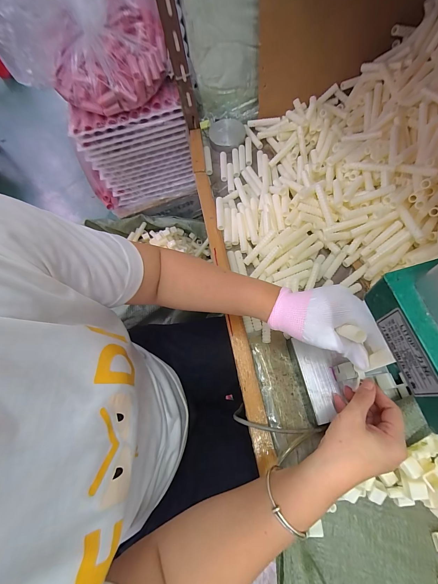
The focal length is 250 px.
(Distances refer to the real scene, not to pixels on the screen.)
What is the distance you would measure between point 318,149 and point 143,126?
0.439 m

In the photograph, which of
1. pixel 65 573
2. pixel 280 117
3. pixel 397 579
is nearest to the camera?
pixel 65 573

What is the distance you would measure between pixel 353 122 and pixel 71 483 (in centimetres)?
73.1

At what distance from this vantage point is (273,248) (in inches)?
17.78

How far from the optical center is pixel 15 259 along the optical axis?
0.669 ft

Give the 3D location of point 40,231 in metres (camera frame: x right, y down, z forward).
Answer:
(-0.149, -0.053, 0.233)

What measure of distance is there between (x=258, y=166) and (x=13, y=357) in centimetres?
55.7

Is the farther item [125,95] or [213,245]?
[125,95]

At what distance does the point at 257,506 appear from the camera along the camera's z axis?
25.4 centimetres

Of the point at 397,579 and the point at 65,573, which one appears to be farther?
the point at 397,579

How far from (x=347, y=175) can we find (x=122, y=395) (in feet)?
1.765

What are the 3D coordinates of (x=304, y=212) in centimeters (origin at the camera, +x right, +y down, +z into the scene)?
(17.0, -15.5, 47.3)

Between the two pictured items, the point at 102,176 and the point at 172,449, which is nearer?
the point at 172,449

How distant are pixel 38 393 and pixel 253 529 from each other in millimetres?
232

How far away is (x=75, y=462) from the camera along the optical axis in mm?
213

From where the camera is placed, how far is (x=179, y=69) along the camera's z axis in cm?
52.0

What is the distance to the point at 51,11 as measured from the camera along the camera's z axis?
593mm

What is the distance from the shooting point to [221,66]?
1.852 ft

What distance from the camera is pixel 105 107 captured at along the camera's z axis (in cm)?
61.6

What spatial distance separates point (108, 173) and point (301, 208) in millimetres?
580

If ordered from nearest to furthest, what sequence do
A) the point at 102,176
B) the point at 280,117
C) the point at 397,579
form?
the point at 397,579, the point at 280,117, the point at 102,176

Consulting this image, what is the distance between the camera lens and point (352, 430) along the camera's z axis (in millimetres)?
245

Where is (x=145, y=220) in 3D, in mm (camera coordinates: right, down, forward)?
(-232, -242, 870)
